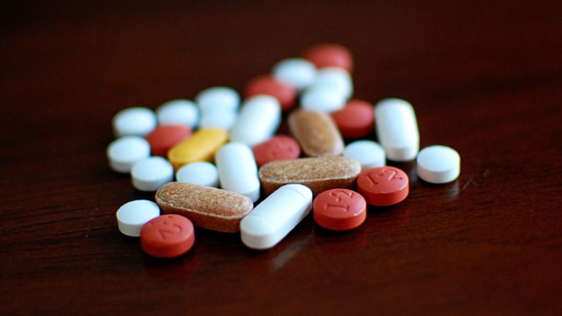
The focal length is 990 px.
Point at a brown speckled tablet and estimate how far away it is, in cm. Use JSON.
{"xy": [310, 173], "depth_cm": 18.3}
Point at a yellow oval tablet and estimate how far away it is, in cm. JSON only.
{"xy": [197, 147], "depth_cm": 19.7}
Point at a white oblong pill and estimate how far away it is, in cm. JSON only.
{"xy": [276, 216], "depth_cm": 17.2}
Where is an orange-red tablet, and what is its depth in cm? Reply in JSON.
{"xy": [339, 209], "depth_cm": 17.4}
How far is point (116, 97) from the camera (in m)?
0.229
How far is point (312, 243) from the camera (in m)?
0.173
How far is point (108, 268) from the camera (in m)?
0.170
